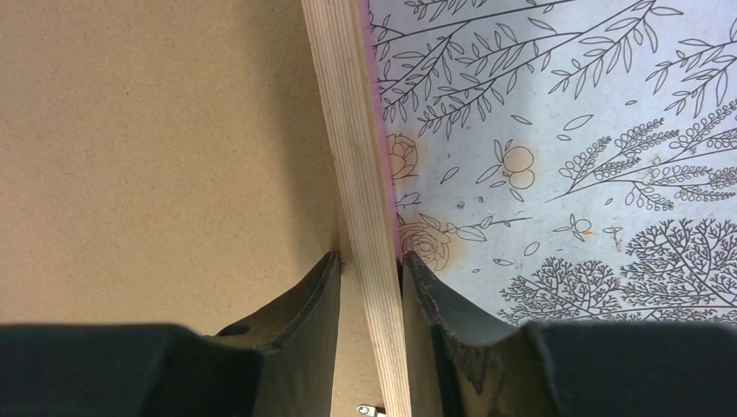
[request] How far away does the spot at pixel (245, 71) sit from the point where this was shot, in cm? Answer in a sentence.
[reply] I'd say 13.0 cm.
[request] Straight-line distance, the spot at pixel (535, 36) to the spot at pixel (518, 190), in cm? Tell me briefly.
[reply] Roughly 5.2 cm.
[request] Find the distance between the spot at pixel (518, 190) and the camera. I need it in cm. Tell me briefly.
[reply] Estimated at 13.8 cm.
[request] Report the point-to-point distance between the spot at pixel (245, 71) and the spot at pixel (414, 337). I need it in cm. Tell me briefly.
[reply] Straight line: 10.4 cm.
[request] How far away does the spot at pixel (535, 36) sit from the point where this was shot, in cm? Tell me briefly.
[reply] About 11.5 cm from the camera.
